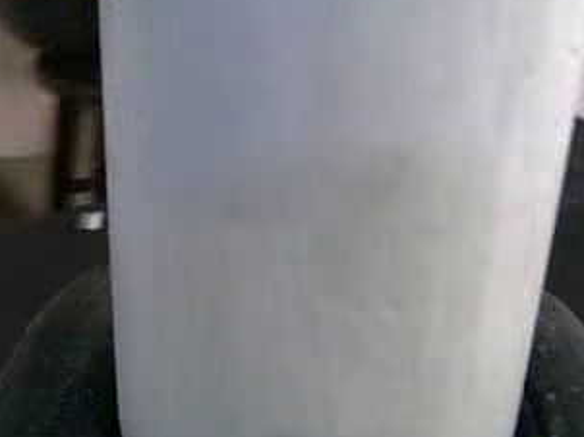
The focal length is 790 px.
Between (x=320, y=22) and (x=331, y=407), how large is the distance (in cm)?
2.7

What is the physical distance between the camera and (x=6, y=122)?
0.81 metres

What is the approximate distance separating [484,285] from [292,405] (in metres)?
0.02

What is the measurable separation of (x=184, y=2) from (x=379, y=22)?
0.01m

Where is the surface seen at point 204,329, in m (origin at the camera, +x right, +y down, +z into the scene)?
(-0.006, 0.008, 0.056)

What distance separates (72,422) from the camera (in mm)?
62

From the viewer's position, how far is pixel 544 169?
0.190ft

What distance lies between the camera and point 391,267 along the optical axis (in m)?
0.05

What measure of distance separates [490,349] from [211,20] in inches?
1.23

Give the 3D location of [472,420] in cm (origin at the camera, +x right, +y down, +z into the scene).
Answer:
(1.3, 1.5, 6.1)

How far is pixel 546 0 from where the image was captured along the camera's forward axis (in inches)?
2.15

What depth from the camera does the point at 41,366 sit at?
6.7cm

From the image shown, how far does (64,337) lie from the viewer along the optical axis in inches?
2.74

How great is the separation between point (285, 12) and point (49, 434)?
3.7cm

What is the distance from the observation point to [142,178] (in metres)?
0.06

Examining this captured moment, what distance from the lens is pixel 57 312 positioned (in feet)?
0.24

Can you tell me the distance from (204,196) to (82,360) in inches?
0.88

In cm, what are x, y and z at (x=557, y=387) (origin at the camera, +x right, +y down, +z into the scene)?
(2.2, 1.4, 6.7)
